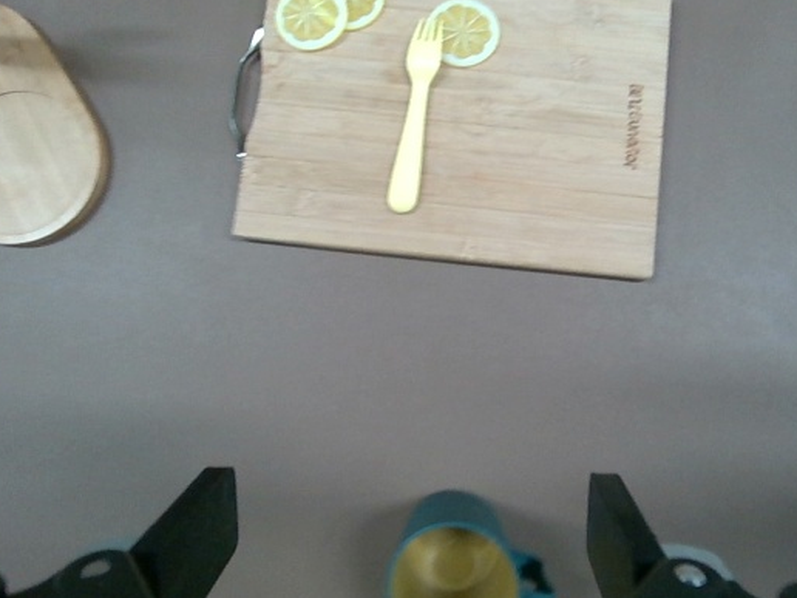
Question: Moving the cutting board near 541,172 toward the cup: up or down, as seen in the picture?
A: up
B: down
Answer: B

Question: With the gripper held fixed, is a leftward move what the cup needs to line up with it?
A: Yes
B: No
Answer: A

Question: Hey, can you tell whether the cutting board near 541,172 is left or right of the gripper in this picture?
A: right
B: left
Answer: A

